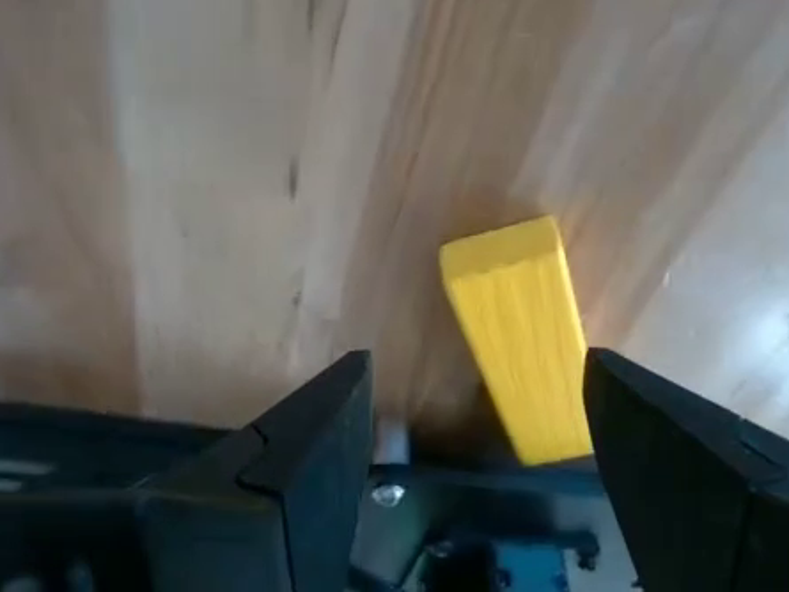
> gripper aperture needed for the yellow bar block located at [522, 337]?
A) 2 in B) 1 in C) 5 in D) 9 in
B)
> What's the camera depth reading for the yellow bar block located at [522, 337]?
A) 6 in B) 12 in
A)
